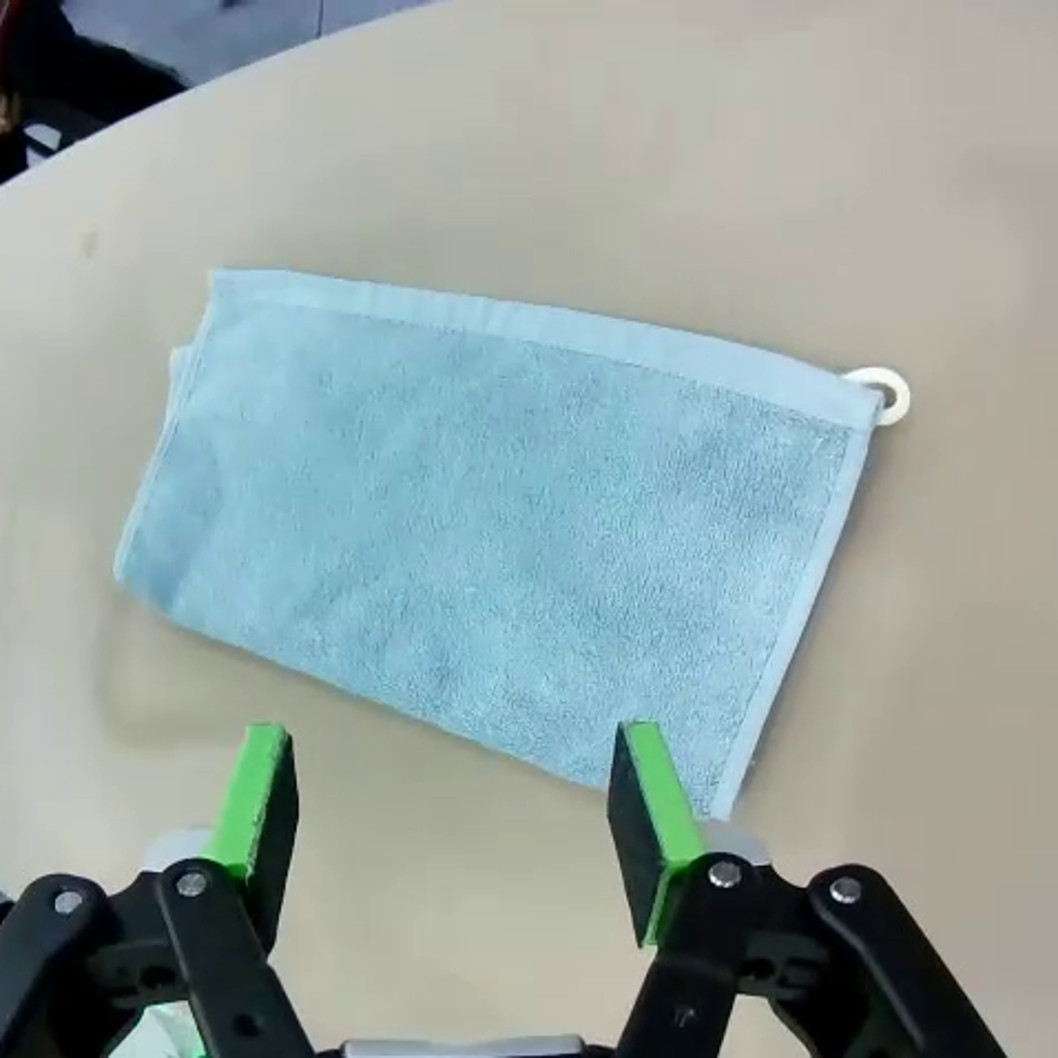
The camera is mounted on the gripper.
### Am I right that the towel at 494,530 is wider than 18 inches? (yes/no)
no

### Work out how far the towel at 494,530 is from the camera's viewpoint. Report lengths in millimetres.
334 millimetres

